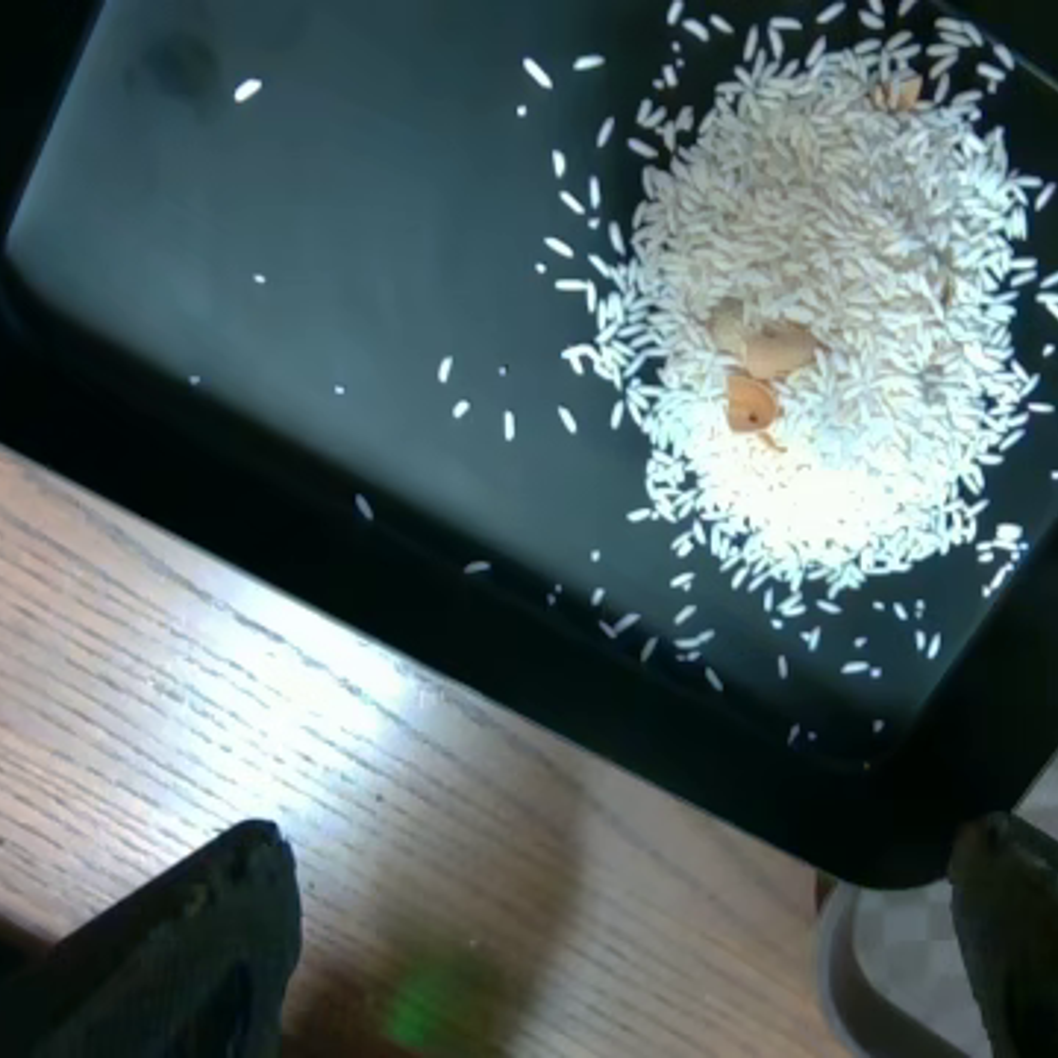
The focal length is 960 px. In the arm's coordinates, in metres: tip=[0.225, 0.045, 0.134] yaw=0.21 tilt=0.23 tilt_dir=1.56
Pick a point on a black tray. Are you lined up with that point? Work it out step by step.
Black tray: pixel (39, 289)
Spot straight below the gripper: (586, 532)
Gap right in the picture ≈ -0.124 m
Gap up in the picture ≈ 0.057 m
Picture right, in the arm's axes = (cos(yaw), sin(yaw)) = (cos(0.21), sin(0.21)) = (0.978, 0.208)
Picture up, in the arm's axes = (-sin(yaw), cos(yaw)) = (-0.208, 0.978)
Move = gap right · picture right + gap up · picture up = -0.124 · (0.978, 0.208) + 0.057 · (-0.208, 0.978) = (-0.133, 0.030) m
New position = tip + move = (0.225, 0.045) + (-0.133, 0.030) = (0.092, 0.075) m
Length of the move = √((-0.133)² + 0.030²) = 0.136 m
Lined up (within 0.02 m)? 0.136 ≥ 0.02, so no
